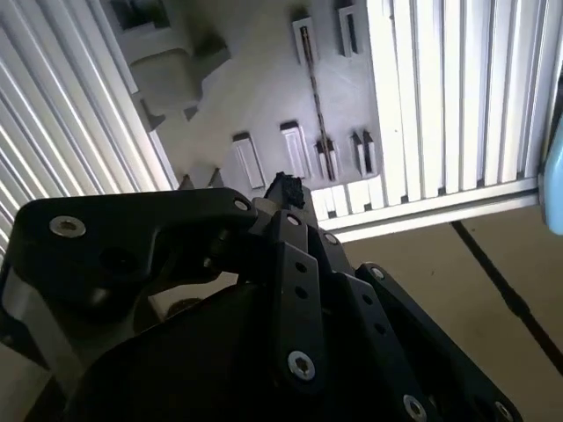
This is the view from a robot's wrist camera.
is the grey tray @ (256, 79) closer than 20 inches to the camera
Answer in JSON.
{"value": true}

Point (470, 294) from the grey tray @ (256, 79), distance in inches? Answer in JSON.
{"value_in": 58.2}

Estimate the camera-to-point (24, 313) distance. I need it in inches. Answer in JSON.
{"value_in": 2.6}

